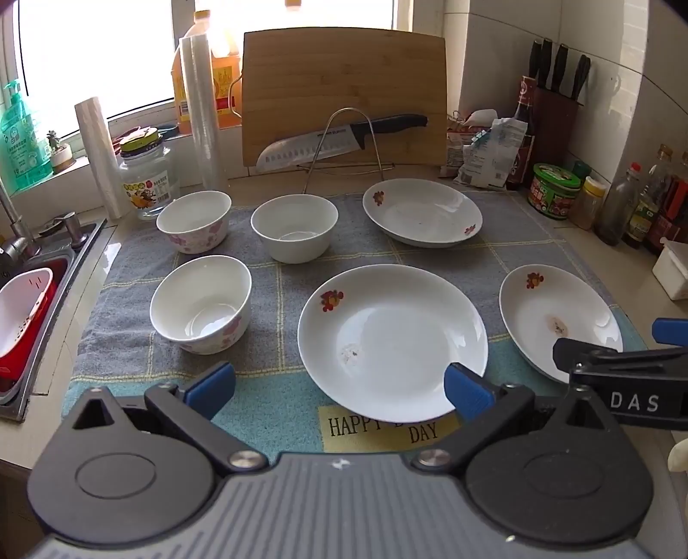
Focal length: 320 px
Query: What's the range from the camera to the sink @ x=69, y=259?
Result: 42.9cm
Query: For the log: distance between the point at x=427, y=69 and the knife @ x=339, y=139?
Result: 21.2cm
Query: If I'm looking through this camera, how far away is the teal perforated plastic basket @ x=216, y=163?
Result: No teal perforated plastic basket in view, so I can't say.
